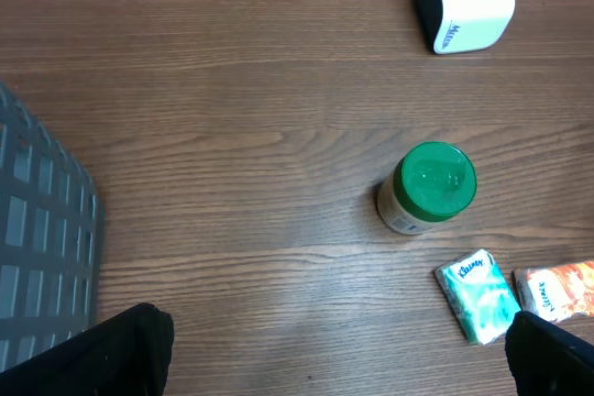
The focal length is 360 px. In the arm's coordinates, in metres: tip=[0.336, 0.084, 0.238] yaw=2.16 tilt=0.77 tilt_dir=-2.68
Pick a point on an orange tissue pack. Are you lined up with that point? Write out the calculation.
Orange tissue pack: pixel (560, 290)
Going straight down, the gripper lands at: (301, 315)
Offset right in the image ≈ 0.241 m
Offset up in the image ≈ 0.024 m
Image right, in the arm's axes = (cos(yaw), sin(yaw)) = (cos(2.16), sin(2.16)) = (-0.556, 0.831)
Image up, in the arm's axes = (-sin(yaw), cos(yaw)) = (-0.831, -0.556)
Move = offset right × image right + offset up × image up = 0.241 × (-0.556, 0.831) + 0.024 × (-0.831, -0.556) = (-0.154, 0.187) m
Goal = tip + move = (0.336, 0.084) + (-0.154, 0.187) = (0.182, 0.271) m
Length of the move = √((-0.154)² + 0.187²) = 0.242 m
Lined up (within 0.02 m)? 0.242 ≥ 0.02, so no
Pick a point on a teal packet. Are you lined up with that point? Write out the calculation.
Teal packet: pixel (484, 304)
Going straight down, the gripper lands at: (301, 315)
Offset right in the image ≈ 0.165 m
Offset up in the image ≈ 0.011 m
Image right, in the arm's axes = (cos(yaw), sin(yaw)) = (cos(2.16), sin(2.16)) = (-0.556, 0.831)
Image up, in the arm's axes = (-sin(yaw), cos(yaw)) = (-0.831, -0.556)
Move = offset right × image right + offset up × image up = 0.165 × (-0.556, 0.831) + 0.011 × (-0.831, -0.556) = (-0.101, 0.131) m
Goal = tip + move = (0.336, 0.084) + (-0.101, 0.131) = (0.235, 0.215) m
Length of the move = √((-0.101)² + 0.131²) = 0.165 m
Lined up (within 0.02 m)? 0.165 ≥ 0.02, so no
